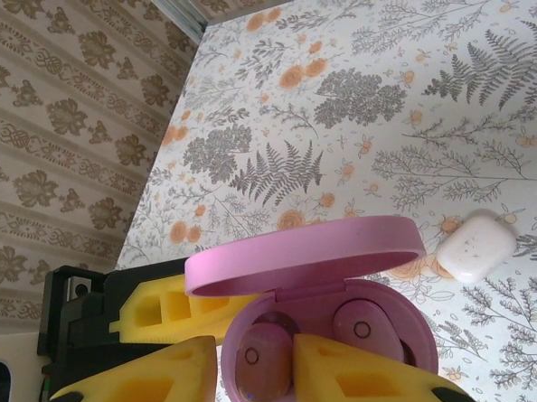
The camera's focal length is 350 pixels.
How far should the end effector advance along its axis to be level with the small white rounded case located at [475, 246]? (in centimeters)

Approx. 19.5 cm

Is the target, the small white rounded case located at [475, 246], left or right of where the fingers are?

Right

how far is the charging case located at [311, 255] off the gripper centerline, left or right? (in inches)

0.4 in to the right

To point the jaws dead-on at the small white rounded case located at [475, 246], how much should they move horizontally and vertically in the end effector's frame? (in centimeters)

19.7 cm to the right and 8.1 cm down

